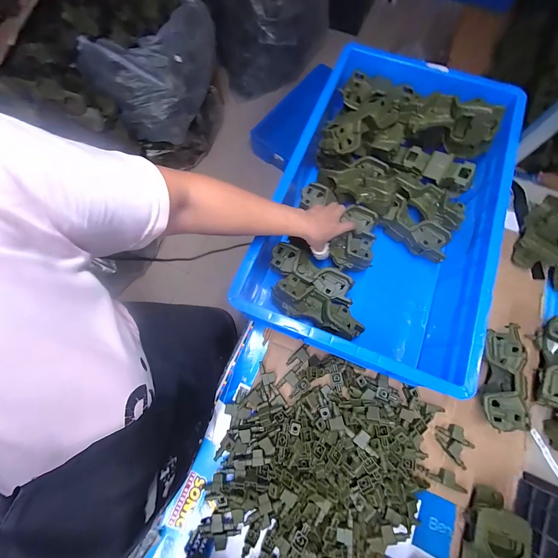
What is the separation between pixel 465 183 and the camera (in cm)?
56.1

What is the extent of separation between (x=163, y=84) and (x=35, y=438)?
127.9 centimetres

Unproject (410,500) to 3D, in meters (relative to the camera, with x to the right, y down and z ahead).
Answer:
(0.224, 0.378, 0.451)

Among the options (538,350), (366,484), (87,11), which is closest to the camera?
(366,484)

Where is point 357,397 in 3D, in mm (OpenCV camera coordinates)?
(146, 221, 493)

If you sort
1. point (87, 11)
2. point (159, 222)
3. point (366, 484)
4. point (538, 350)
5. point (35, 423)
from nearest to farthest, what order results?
point (35, 423)
point (159, 222)
point (366, 484)
point (538, 350)
point (87, 11)

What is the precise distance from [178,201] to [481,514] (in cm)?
63.3

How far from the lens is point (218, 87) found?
1.43 meters

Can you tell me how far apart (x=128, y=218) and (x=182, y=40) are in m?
1.24

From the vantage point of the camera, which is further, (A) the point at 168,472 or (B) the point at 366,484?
(B) the point at 366,484

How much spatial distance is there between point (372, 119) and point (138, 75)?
974 millimetres

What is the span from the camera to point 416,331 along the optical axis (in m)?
0.54

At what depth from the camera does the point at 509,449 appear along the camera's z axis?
48.8cm

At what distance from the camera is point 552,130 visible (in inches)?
18.85

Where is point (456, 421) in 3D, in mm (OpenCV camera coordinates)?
(336, 271, 501)

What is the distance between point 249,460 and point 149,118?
51.83 inches

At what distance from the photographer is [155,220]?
0.860 feet

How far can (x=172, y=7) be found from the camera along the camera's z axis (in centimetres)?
103.3

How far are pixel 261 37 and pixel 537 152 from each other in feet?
4.82

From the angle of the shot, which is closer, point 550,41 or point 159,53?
point 159,53

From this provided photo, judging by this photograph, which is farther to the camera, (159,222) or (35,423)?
(159,222)

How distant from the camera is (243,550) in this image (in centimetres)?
43.6

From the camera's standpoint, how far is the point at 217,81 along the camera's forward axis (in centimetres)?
141.3
